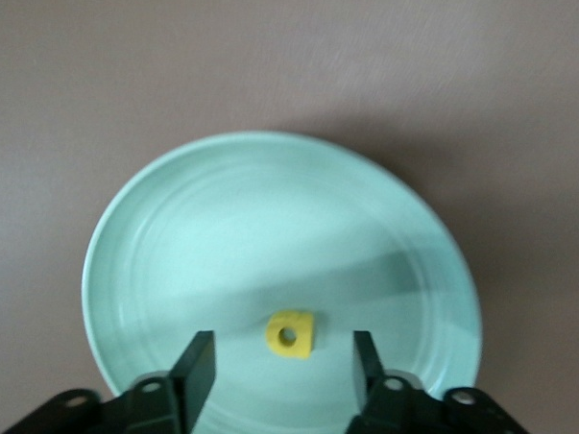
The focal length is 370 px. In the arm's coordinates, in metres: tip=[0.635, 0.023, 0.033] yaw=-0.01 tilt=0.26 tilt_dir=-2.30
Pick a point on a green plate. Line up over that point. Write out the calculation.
Green plate: at (240, 228)
Going straight down, the gripper lands at: (295, 313)
Gap right in the image ≈ -0.028 m
Gap up in the image ≈ 0.044 m
Image right, in the arm's axes = (cos(yaw), sin(yaw)) = (cos(-0.01), sin(-0.01)) = (1.000, -0.010)
Image up, in the arm's axes = (-sin(yaw), cos(yaw)) = (0.010, 1.000)
Move = gap right × image right + gap up × image up = -0.028 × (1.000, -0.010) + 0.044 × (0.010, 1.000) = (-0.028, 0.044) m
New position = tip + move = (0.635, 0.023) + (-0.028, 0.044) = (0.607, 0.067) m
Distance to move = √((-0.028)² + 0.044²) = 0.052 m
Lined up to begin with (within 0.02 m)? 0.052 ≥ 0.02, so no
